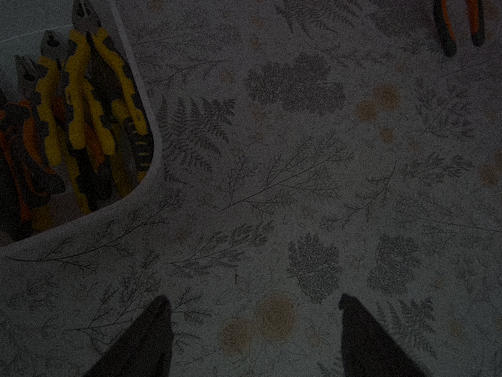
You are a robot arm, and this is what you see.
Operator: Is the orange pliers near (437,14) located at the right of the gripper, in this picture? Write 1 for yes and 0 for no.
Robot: 1
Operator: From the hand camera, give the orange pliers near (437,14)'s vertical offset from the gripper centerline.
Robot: Up by 10.9 cm.
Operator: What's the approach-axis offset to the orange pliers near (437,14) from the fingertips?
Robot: 33.3 cm.
